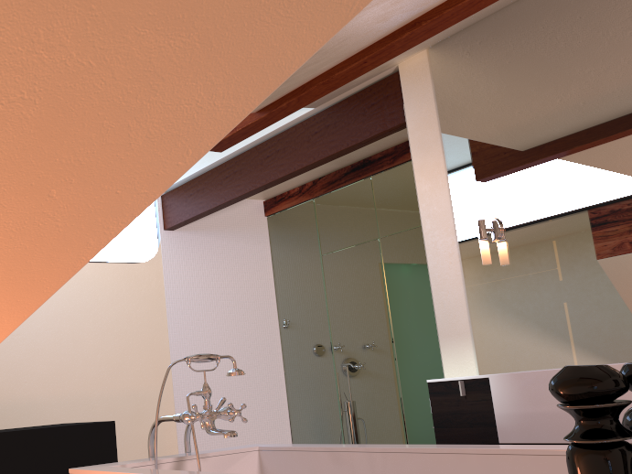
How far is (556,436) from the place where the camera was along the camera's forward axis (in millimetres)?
3017

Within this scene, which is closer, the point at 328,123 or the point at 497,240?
the point at 497,240

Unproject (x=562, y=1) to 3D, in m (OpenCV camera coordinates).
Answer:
(1.06, -1.02, 3.64)

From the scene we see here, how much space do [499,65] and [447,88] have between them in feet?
1.05

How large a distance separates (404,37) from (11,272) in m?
1.77

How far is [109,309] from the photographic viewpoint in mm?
5970

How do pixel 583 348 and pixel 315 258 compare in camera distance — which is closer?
pixel 583 348

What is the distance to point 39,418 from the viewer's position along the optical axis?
5465 millimetres

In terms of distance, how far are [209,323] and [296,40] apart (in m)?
5.20

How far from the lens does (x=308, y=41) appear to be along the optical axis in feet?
4.83

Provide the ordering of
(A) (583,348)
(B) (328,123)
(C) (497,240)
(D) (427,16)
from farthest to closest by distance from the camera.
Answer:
(B) (328,123) > (C) (497,240) > (A) (583,348) > (D) (427,16)

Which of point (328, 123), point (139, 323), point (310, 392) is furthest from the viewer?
point (310, 392)

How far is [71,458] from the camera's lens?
4.44 m

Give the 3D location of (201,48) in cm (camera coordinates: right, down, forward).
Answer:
(-19, -32, 138)

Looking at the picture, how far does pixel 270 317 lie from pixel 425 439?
187 centimetres

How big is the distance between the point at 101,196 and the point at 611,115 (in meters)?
2.50

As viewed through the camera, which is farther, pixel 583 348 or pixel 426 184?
pixel 426 184

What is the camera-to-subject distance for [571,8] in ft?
11.8

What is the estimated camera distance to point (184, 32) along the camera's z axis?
52.8 inches

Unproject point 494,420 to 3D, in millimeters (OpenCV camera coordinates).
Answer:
(726, 749, 3335)

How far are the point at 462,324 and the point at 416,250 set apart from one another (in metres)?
1.74

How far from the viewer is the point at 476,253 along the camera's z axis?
391cm

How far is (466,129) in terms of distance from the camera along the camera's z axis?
157 inches
